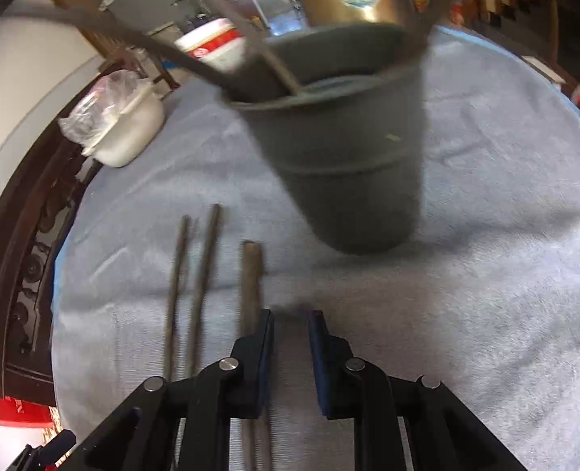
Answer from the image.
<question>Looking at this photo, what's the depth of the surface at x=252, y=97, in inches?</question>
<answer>Maybe 3.5 in.</answer>
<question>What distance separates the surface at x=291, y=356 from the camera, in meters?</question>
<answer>0.120 m, roughly.</answer>
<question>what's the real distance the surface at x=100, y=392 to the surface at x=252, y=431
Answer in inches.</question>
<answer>roughly 7.0 in</answer>
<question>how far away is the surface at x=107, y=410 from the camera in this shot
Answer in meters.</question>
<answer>It's about 0.138 m away.</answer>
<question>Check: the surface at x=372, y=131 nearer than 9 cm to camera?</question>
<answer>Yes</answer>
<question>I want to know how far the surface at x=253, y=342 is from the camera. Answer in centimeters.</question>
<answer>8.7 cm.</answer>
